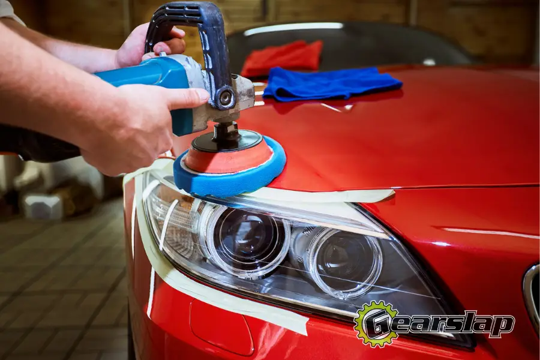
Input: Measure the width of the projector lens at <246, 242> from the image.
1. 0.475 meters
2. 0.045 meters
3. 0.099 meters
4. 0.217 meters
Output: 3
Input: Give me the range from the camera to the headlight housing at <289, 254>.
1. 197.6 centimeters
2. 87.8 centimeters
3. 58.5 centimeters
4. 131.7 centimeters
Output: 2
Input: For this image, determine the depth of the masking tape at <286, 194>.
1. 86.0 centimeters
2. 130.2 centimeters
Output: 1
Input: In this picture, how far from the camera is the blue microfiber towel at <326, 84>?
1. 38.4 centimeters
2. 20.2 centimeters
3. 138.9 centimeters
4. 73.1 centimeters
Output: 3
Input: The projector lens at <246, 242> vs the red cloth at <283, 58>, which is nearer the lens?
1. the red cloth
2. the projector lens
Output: 2
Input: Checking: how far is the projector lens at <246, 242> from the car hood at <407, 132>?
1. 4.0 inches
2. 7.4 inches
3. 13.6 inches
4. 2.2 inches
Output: 3
